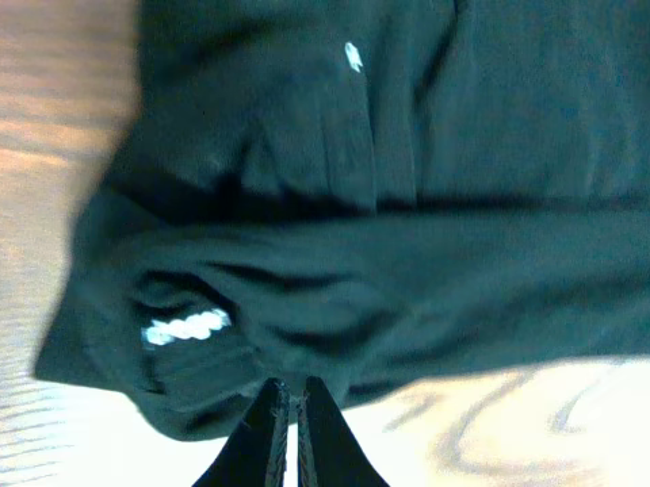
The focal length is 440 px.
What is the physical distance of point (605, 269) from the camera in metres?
0.346

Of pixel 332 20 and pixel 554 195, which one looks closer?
pixel 332 20

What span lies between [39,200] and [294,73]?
0.534 feet

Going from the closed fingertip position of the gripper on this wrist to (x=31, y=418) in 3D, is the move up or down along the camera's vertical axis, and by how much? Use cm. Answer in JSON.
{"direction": "down", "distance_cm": 6.3}

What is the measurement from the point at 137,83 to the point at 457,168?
0.210m

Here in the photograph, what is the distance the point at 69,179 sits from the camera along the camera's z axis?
0.232 meters

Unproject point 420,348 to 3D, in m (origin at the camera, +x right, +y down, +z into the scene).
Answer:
(0.063, 0.070, 0.300)

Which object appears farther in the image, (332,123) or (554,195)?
(554,195)

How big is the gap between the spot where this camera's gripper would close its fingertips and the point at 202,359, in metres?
0.164

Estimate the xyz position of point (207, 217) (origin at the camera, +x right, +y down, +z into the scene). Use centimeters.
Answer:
(-6.9, -1.6, 25.4)

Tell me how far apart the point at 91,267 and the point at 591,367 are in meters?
0.366

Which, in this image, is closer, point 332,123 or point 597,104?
point 332,123

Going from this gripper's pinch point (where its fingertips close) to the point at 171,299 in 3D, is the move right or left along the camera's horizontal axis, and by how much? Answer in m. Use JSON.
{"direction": "left", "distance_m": 0.077}

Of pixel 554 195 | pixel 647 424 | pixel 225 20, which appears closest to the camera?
pixel 225 20

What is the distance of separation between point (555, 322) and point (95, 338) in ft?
1.021

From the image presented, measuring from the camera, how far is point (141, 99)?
0.244 metres

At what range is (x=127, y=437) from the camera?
0.243 m

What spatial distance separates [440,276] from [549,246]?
0.089 m

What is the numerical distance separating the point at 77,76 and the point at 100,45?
0.073ft

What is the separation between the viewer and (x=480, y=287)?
30.6cm

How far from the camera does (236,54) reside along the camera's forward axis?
10.10 inches

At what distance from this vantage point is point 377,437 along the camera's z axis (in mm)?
77

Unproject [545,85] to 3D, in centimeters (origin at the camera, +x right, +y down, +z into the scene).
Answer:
(15.8, -11.4, 33.0)

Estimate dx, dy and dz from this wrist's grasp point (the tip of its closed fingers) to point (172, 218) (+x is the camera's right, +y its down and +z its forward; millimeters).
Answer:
(-79, -48, 152)

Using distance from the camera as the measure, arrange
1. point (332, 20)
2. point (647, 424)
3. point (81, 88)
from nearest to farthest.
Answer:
point (81, 88), point (332, 20), point (647, 424)

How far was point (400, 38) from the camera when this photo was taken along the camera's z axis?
292 mm

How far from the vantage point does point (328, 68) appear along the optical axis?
0.273 metres
